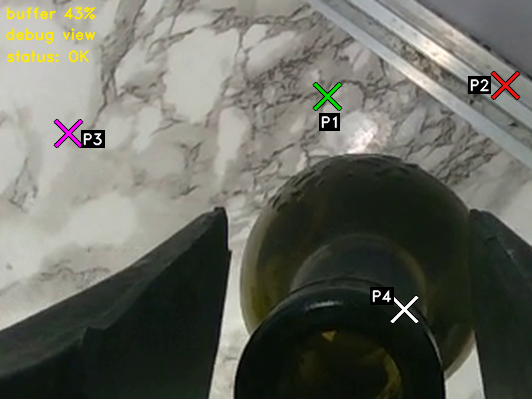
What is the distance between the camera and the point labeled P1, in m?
0.384
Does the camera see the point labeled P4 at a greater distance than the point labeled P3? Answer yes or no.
No.
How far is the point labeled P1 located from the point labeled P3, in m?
0.153
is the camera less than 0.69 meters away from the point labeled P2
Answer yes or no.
Yes.
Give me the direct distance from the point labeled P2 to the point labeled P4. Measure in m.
0.327
